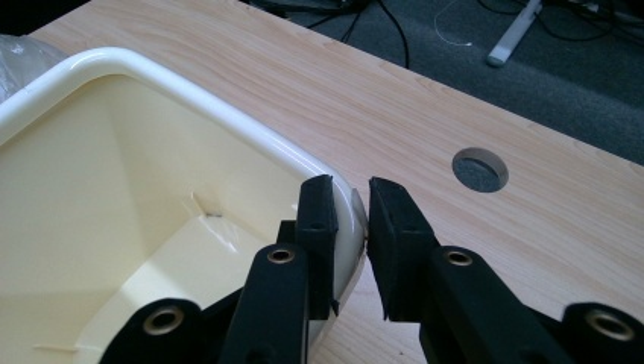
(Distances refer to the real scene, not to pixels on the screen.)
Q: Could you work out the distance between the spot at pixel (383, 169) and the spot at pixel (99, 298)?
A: approx 9 inches
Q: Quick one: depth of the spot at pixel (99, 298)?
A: Close to 9 inches.
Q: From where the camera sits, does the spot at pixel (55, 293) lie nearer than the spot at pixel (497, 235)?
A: yep
